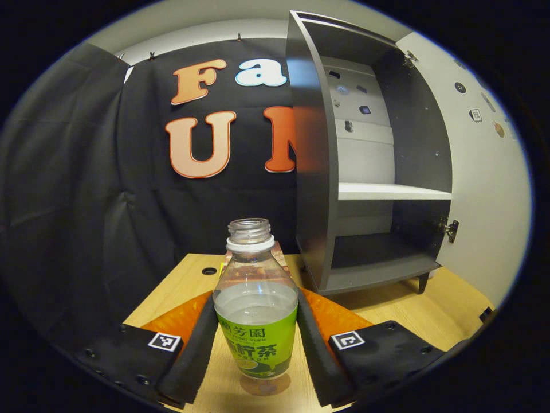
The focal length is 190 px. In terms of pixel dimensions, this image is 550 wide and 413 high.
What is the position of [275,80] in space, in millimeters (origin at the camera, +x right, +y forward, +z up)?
(23, 638, 637)

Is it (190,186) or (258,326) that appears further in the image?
(190,186)

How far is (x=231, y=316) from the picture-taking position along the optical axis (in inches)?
3.70

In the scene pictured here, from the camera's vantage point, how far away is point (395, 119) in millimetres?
482

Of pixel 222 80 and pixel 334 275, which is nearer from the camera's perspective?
pixel 334 275

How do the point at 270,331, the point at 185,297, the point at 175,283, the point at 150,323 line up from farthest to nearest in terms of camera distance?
the point at 175,283 > the point at 185,297 > the point at 270,331 > the point at 150,323

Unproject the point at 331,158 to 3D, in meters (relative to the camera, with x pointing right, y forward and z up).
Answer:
(0.085, 0.255, 0.081)

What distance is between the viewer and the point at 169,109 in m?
0.640

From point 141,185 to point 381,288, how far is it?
1070 millimetres

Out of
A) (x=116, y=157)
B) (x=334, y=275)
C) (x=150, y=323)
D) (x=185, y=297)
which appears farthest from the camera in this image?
(x=116, y=157)

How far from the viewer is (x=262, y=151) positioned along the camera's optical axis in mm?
688

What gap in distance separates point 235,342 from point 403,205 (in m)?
0.620

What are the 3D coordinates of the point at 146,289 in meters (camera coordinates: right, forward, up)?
(-0.628, 0.660, -0.479)

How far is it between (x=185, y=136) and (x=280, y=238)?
651 millimetres

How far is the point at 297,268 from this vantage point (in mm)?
609

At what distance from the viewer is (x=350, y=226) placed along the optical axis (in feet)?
1.786

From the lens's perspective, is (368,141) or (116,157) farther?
(116,157)

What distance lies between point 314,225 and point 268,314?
0.932 feet

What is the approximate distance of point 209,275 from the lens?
1.849 feet

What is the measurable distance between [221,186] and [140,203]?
0.427 metres

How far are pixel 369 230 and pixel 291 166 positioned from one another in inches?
15.40

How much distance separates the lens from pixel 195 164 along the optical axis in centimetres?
69.4

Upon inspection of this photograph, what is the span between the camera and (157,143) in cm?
67.0
